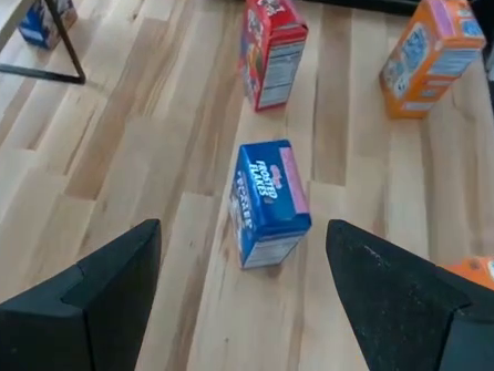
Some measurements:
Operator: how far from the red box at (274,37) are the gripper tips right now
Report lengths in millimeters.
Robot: About 281 mm
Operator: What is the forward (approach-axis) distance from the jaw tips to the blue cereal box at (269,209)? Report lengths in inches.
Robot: About 5.3 in
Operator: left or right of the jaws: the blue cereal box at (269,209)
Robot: Right
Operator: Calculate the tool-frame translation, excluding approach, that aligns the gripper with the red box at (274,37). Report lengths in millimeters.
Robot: 44 mm right and 62 mm up
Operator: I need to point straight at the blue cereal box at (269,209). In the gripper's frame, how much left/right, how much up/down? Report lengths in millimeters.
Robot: 27 mm right and 55 mm down
